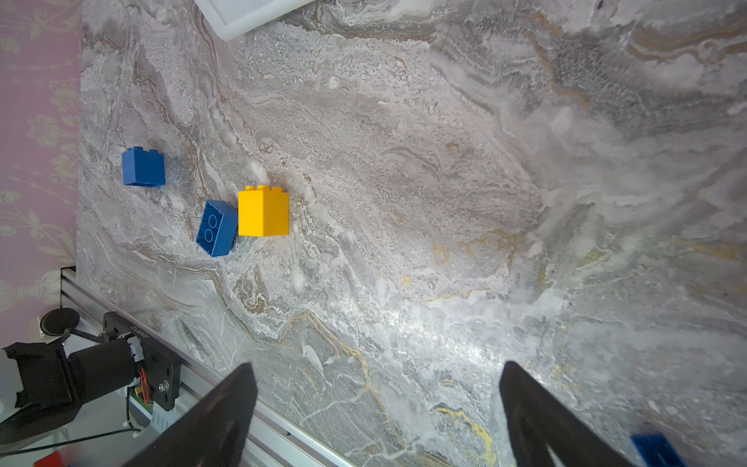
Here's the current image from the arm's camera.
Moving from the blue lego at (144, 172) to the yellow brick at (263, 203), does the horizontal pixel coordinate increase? yes
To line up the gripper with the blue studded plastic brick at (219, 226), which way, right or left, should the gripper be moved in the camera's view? left
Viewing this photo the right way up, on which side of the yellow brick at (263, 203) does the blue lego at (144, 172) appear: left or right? left
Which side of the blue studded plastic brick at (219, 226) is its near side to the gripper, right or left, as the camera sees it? right
